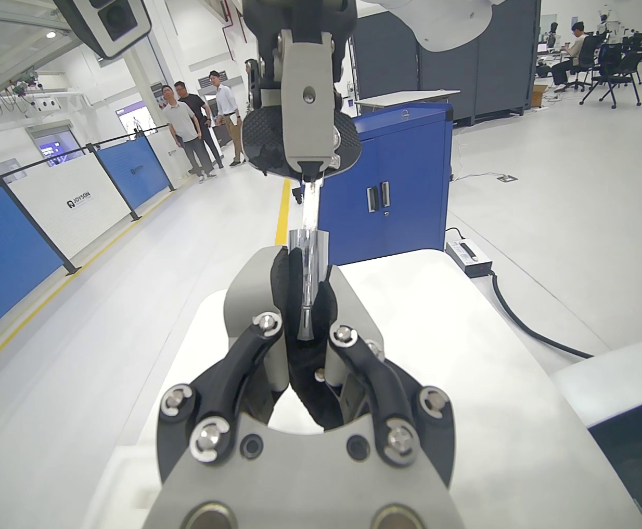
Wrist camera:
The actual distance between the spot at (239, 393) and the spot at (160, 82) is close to 6.13 m.
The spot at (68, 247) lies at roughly 2.52 m from the camera.
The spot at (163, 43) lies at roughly 4.05 m from the camera.
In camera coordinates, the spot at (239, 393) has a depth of 0.07 m.
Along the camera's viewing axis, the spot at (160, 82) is 4.28 m out.
